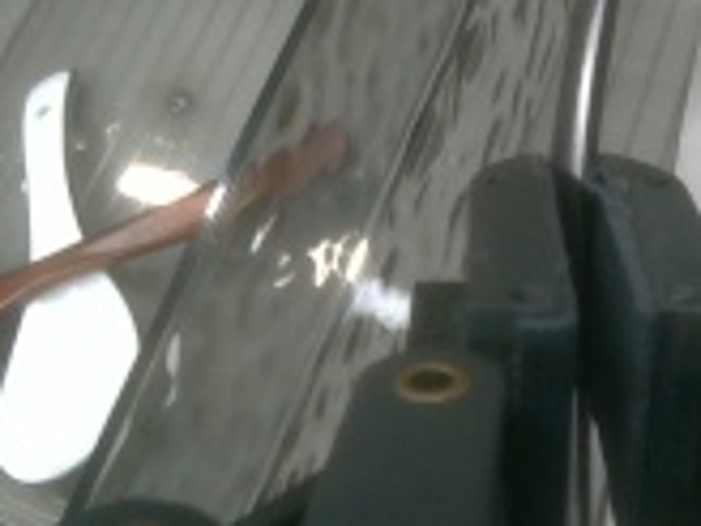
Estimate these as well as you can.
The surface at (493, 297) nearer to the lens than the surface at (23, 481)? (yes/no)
Yes

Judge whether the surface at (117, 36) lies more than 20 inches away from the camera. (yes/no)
No

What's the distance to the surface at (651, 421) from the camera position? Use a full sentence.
The photo places the surface at (651, 421) at a depth of 3.0 inches.

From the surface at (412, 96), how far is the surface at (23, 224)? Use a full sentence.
A string stretched from the surface at (412, 96) to the surface at (23, 224) would measure 5.1 inches.

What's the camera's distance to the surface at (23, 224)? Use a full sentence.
The camera sees the surface at (23, 224) at a depth of 12.0 inches.

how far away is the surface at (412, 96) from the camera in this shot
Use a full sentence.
The surface at (412, 96) lies at roughly 10.5 inches from the camera.

